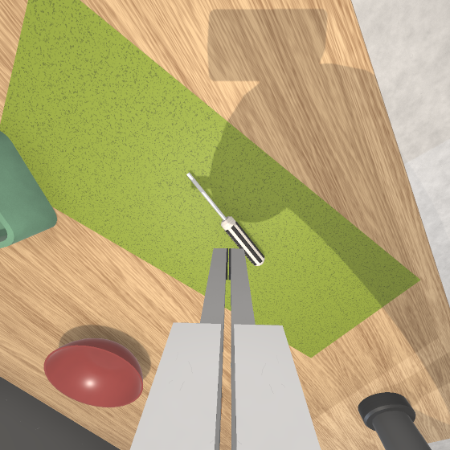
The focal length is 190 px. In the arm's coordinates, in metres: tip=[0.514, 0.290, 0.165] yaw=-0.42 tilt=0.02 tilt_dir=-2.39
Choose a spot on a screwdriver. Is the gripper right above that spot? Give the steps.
Screwdriver: pixel (235, 231)
Spot straight below the gripper: (229, 222)
Error right in the image ≈ 0.007 m
Error up in the image ≈ -0.010 m
Image right, in the arm's axes = (cos(yaw), sin(yaw)) = (cos(-0.42), sin(-0.42)) = (0.913, -0.408)
Image up, in the arm's axes = (-sin(yaw), cos(yaw)) = (0.408, 0.913)
Move = error right × image right + error up × image up = 0.007 × (0.913, -0.408) + (-0.010) × (0.408, 0.913) = (0.002, -0.012) m
New position = tip + move = (0.514, 0.290) + (0.002, -0.012) = (0.516, 0.278) m
Distance to move = √(0.002² + (-0.012)²) = 0.012 m
Lined up (within 0.02 m)? 0.012 < 0.02, so yes
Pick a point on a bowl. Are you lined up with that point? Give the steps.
Bowl: pixel (96, 372)
Spot straight below the gripper: (229, 222)
Error right in the image ≈ -0.241 m
Error up in the image ≈ -0.305 m
Image right, in the arm's axes = (cos(yaw), sin(yaw)) = (cos(-0.42), sin(-0.42)) = (0.913, -0.408)
Image up, in the arm's axes = (-sin(yaw), cos(yaw)) = (0.408, 0.913)
Move = error right × image right + error up × image up = -0.241 × (0.913, -0.408) + (-0.305) × (0.408, 0.913) = (-0.344, -0.180) m
New position = tip + move = (0.514, 0.290) + (-0.344, -0.180) = (0.170, 0.110) m
Distance to move = √((-0.344)² + (-0.180)²) = 0.388 m
Lined up (within 0.02 m)? 0.388 ≥ 0.02, so no
